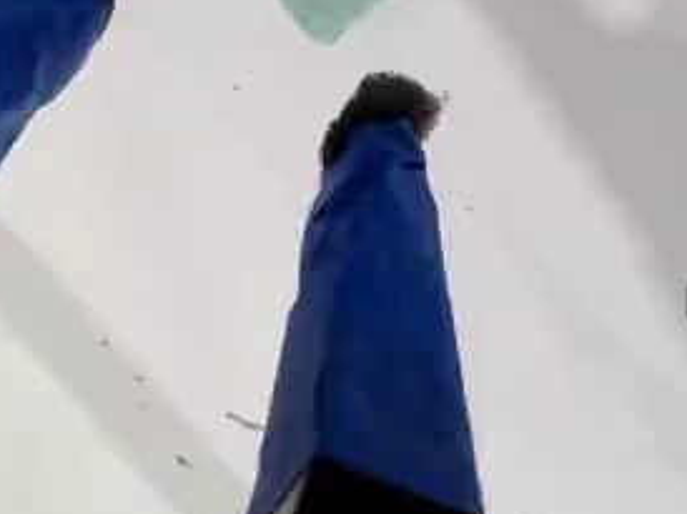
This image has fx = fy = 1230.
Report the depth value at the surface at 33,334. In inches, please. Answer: Depth: 14.2 inches.
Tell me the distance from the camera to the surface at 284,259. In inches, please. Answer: Maybe 11.7 inches.
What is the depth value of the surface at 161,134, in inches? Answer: Its depth is about 11.7 inches.
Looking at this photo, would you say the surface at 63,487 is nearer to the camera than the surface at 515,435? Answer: No
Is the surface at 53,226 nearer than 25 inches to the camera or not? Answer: Yes
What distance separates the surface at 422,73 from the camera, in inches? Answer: The camera is 9.9 inches from the surface at 422,73.
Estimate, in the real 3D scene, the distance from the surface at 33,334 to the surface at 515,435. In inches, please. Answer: They're about 5.9 inches apart.
